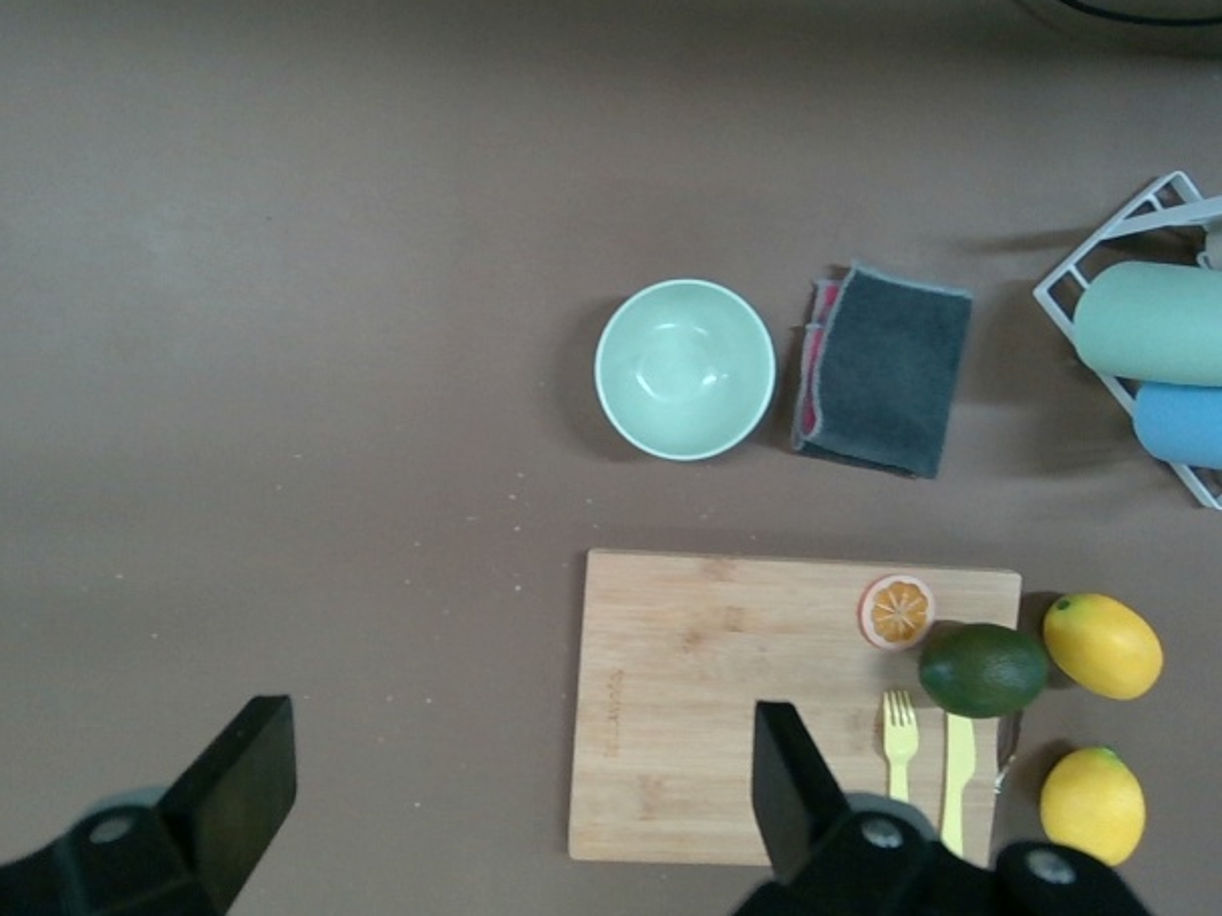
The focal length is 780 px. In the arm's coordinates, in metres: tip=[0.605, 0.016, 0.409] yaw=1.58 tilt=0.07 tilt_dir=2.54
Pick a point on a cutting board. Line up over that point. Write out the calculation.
Cutting board: pixel (691, 639)
Spot straight below the gripper: (540, 485)
Gap right in the image ≈ 0.109 m
Gap up in the image ≈ -0.114 m
Image right, in the arm's axes = (cos(yaw), sin(yaw)) = (cos(1.58), sin(1.58)) = (-0.009, 1.000)
Image up, in the arm's axes = (-sin(yaw), cos(yaw)) = (-1.000, -0.009)
Move = gap right × image right + gap up × image up = 0.109 × (-0.009, 1.000) + (-0.114) × (-1.000, -0.009) = (0.113, 0.110) m
Target = tip + move = (0.605, 0.016) + (0.113, 0.110) = (0.718, 0.126) m
Length of the move = √(0.113² + 0.110²) = 0.158 m
Lined up already (within 0.02 m)? 0.158 ≥ 0.02, so no
